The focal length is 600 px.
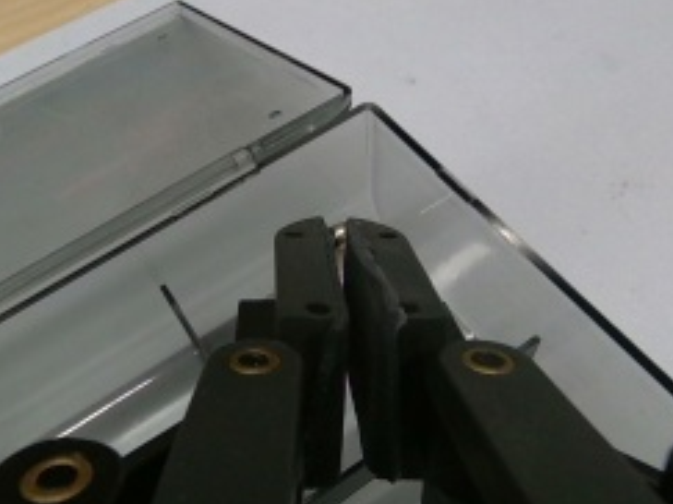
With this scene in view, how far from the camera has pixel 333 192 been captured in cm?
15.9

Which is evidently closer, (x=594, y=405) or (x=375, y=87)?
(x=594, y=405)

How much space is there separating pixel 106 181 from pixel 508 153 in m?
0.122

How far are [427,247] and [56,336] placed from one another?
0.314 ft

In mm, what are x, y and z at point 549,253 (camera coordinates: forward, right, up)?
(166, 57, 0)

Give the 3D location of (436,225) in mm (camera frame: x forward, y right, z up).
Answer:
(139, 22, 6)

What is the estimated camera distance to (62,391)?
14.6 cm

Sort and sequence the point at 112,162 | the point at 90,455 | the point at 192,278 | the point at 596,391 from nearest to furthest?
the point at 90,455
the point at 596,391
the point at 192,278
the point at 112,162

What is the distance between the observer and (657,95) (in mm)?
194

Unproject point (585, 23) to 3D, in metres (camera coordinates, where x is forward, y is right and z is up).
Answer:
(0.213, 0.085, 0.078)

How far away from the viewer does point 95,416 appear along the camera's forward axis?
14.4 cm

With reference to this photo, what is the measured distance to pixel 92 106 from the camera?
20.2 centimetres

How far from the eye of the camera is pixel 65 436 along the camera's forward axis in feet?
0.466

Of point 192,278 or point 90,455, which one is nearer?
point 90,455

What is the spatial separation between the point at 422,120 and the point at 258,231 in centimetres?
7.1

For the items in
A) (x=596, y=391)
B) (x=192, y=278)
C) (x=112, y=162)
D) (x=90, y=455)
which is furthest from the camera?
(x=112, y=162)

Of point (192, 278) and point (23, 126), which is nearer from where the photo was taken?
point (192, 278)

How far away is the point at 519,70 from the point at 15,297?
166 millimetres

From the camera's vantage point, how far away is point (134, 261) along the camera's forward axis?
0.132 metres

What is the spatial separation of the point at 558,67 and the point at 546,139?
0.032m

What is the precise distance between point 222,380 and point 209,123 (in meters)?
0.129

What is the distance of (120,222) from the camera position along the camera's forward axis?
0.418 ft

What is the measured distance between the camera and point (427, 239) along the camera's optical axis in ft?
0.481
